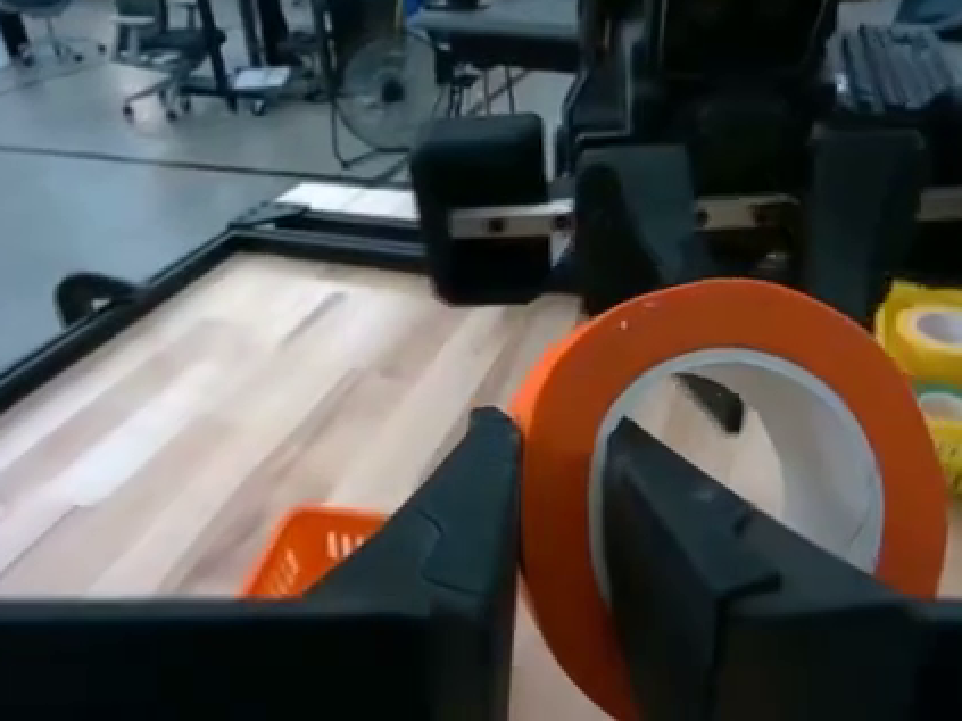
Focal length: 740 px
Query: Which way should the gripper drift, left or right, to steer clear of the orange tape roll at (x=744, y=333)?
Result: left
Query: Which way, left or right, should the orange tape roll at (x=744, y=333) be pushed, as seen from the camera, to bring it to the middle of the picture?
Result: left
